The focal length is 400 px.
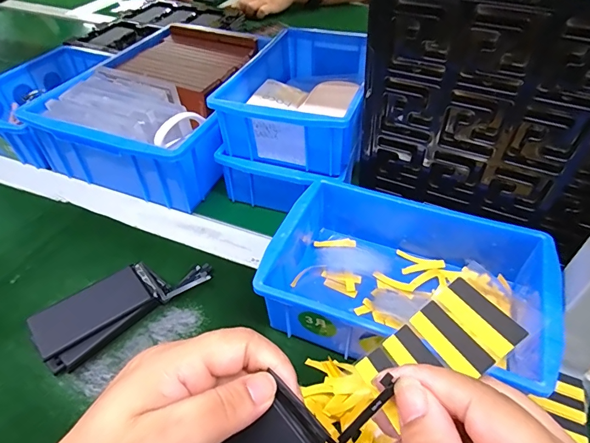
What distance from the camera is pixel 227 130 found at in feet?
1.236

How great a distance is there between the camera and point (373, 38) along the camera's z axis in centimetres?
25.6

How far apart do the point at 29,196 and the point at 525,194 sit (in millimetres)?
492

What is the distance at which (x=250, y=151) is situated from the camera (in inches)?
15.13

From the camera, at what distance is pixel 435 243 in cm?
37.1

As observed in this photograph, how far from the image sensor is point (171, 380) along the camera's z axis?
0.165 m

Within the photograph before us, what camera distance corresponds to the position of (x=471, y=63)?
0.250 m

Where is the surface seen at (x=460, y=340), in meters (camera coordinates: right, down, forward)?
(0.071, 0.051, 0.171)

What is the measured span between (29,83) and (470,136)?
579mm

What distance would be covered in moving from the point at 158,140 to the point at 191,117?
50 mm

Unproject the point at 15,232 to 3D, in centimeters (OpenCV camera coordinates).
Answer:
(-28.1, 1.1, 40.1)

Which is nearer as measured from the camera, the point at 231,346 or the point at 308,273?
the point at 231,346

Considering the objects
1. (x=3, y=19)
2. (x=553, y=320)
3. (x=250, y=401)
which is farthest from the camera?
(x=3, y=19)

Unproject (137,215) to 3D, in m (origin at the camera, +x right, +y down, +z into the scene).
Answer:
(-0.166, -0.006, 0.423)

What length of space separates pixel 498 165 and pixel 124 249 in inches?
13.26

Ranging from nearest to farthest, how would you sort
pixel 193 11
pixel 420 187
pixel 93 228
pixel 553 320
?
pixel 553 320, pixel 420 187, pixel 93 228, pixel 193 11

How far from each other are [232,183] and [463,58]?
9.95 inches

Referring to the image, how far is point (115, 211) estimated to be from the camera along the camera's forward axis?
42.5 centimetres

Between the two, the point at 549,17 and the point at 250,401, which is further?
the point at 549,17

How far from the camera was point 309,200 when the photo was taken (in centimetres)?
34.3

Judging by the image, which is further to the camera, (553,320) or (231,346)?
(553,320)

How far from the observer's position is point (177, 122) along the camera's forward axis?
412 mm

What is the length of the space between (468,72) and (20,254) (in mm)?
412
